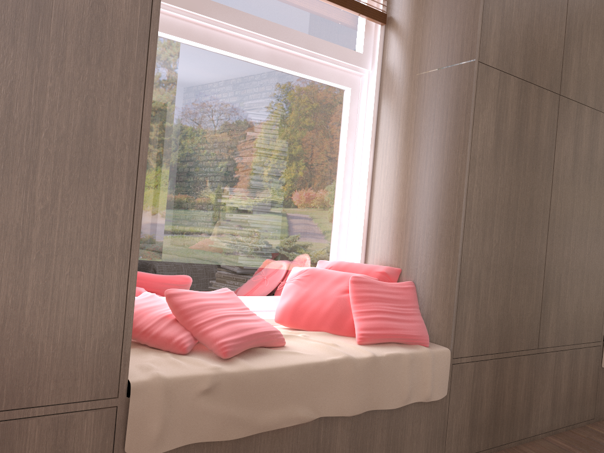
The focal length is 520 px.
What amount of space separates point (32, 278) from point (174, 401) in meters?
0.54

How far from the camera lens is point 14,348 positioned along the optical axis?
1.31 metres

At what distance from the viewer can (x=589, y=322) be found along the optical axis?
9.85ft

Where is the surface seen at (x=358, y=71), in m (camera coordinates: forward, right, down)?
(2.77, 0.30, -0.82)

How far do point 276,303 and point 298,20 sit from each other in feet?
4.56

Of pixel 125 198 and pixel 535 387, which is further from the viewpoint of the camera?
pixel 535 387

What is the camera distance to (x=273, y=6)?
8.05 feet

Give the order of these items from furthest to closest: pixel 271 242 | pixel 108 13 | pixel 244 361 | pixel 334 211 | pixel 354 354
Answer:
pixel 334 211
pixel 271 242
pixel 354 354
pixel 244 361
pixel 108 13

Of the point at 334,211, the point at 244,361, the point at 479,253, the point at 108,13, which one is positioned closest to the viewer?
the point at 108,13

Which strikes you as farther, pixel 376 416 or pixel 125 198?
pixel 376 416

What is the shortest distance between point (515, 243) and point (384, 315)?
0.79 metres

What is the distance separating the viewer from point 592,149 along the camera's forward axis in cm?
292

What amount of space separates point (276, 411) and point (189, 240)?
903 millimetres

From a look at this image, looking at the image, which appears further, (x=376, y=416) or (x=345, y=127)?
(x=345, y=127)

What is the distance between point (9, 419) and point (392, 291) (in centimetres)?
158

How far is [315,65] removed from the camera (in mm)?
2659

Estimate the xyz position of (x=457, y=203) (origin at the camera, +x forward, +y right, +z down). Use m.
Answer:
(2.32, 0.69, -0.10)

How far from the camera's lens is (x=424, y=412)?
2217 millimetres

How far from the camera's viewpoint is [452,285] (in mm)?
2308

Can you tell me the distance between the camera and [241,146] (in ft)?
8.08

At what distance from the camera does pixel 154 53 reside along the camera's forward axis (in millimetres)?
1480

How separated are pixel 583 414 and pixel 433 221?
5.29ft

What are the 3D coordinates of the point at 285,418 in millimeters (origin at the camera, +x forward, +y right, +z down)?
(1774, -55, 651)
